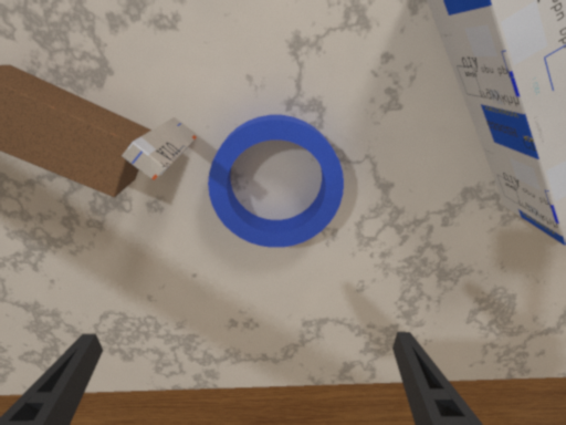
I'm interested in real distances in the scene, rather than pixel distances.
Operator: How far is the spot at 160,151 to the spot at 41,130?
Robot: about 8.8 centimeters
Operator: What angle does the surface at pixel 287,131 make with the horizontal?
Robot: about 0 degrees
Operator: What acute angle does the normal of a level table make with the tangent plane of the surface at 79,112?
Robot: about 1 degree
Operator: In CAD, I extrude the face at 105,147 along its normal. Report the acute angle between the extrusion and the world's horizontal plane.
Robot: about 90 degrees
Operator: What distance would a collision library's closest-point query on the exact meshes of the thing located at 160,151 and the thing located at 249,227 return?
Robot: about 1.9 centimeters
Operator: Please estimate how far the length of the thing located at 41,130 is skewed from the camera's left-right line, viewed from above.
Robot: about 27 degrees
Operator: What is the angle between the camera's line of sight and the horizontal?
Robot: about 65 degrees
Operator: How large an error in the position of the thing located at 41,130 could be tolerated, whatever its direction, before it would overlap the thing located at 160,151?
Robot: about 1.0 centimeters
